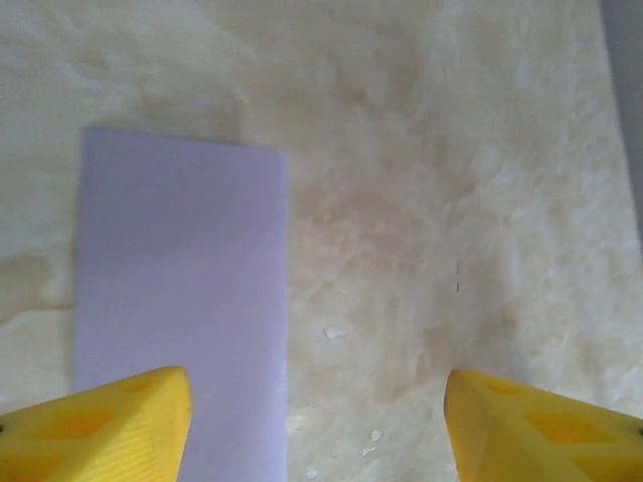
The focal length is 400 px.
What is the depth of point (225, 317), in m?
0.203
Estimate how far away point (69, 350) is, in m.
0.167
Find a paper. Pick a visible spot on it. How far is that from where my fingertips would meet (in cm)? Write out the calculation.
Where the fingertips would meet: pixel (318, 388), depth ~ 9.4 cm
Paper: pixel (184, 218), depth ~ 19.6 cm
Ahead = object depth - fingertip depth = 19.6 - 9.4 = 10.2 cm
Right of the fingertips ~ -6.6 cm
Down from the fingertips ~ -4.7 cm
Straight-line distance = sqrt(ahead**2 + right**2 + down**2) = sqrt(10.2**2 + (-6.6)**2 + (-4.7)**2) = 13.0 cm
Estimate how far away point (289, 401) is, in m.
0.218
